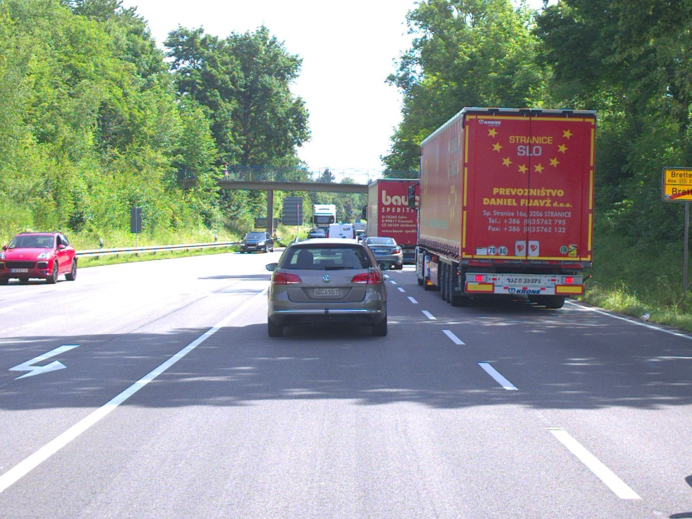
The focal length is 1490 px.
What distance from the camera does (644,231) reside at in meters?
50.2

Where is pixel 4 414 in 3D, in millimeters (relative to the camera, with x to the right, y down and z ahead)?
(-2905, 1312, 12698)

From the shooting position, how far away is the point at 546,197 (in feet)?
92.8

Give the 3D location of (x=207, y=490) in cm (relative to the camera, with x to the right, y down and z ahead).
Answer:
(-83, 138, 899)

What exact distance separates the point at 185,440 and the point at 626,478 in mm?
3422

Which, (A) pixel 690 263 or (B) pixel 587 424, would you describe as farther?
(A) pixel 690 263

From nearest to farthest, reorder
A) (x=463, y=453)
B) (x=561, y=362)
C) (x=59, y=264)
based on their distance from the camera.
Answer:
(x=463, y=453), (x=561, y=362), (x=59, y=264)

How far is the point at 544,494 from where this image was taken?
29.2ft

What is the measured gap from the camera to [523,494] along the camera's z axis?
8868 millimetres

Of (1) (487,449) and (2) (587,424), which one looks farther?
(2) (587,424)

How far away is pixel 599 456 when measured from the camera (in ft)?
34.3

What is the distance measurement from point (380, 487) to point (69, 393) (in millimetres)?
6256

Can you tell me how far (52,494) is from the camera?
892 centimetres

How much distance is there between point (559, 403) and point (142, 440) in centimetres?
422

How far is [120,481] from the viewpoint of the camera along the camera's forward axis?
9.32 meters

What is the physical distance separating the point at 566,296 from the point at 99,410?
18861mm

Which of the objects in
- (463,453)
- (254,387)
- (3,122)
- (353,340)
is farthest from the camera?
(3,122)

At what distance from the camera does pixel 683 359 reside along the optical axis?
60.9 ft

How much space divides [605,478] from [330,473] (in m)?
1.78

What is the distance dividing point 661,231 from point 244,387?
33868 millimetres

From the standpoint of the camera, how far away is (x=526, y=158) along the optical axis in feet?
92.7

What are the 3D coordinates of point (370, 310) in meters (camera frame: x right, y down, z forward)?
(0.35, 0.71, 20.73)

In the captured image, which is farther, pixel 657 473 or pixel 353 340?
pixel 353 340
